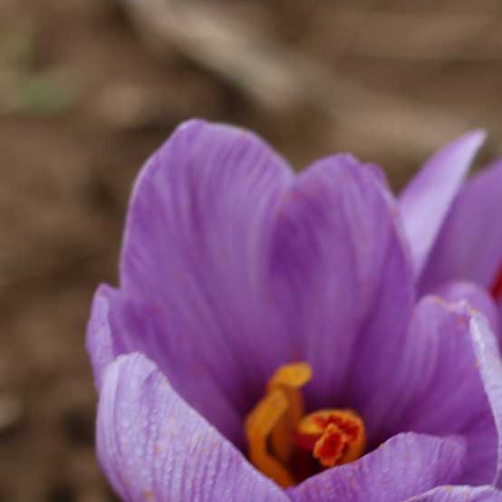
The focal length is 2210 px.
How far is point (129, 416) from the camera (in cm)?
20.2
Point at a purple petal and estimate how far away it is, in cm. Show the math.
Pixel: (203, 267)
Endpoints: (203, 414), (206, 123)
Size in pixels = √((206 − 203)² + (414 − 123)²) = 291 px
True size ≈ 2.9 cm
Depth = focal length × true size ÷ size in pixels = 2210 × 2.9 ÷ 291 = 22.0 cm
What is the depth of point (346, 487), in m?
0.20
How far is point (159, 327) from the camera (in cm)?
22.0
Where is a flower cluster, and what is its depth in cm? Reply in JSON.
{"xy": [362, 470], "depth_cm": 20.2}
